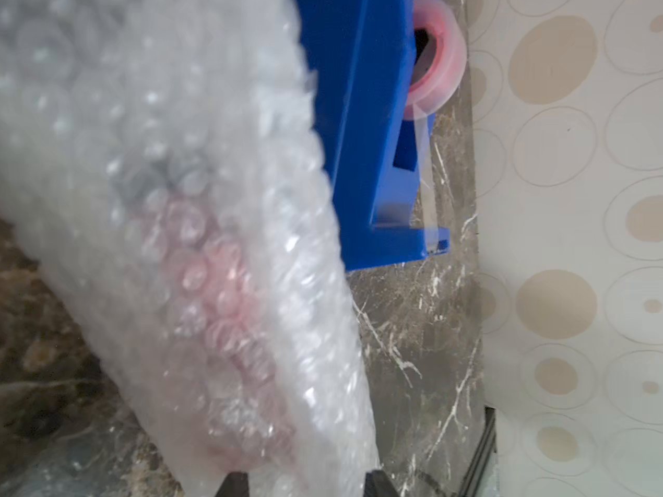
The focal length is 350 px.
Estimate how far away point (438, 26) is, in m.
0.157
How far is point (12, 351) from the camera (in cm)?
9.8
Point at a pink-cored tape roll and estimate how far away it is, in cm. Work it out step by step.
Position in the image: (431, 89)
Endpoints: (418, 58), (466, 62)
Span in the image = √((466 − 418)² + (62 − 58)²) = 48 px
True span ≈ 2.3 cm
Distance = focal length × true span ÷ span in the image = 350 × 2.3 ÷ 48 = 16.8 cm
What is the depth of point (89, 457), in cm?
11.3
